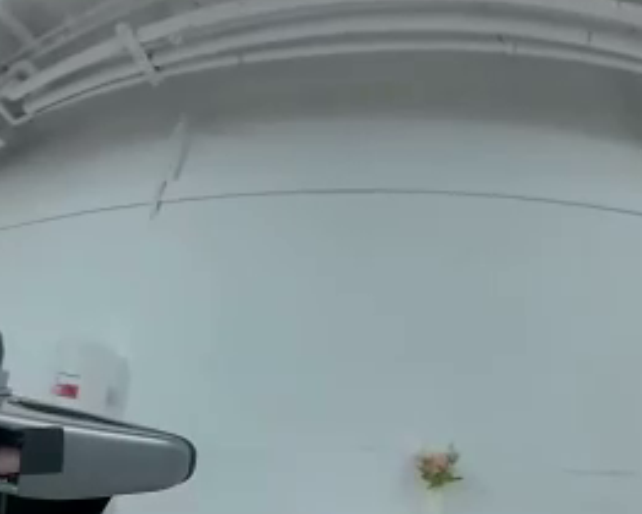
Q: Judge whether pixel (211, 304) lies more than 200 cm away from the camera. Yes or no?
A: No
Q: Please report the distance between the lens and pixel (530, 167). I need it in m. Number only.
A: 1.44
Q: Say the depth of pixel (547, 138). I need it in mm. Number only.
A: 1488
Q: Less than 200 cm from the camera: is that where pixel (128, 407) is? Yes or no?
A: Yes
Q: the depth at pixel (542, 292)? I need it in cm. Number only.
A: 120
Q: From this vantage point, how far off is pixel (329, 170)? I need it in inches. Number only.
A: 65
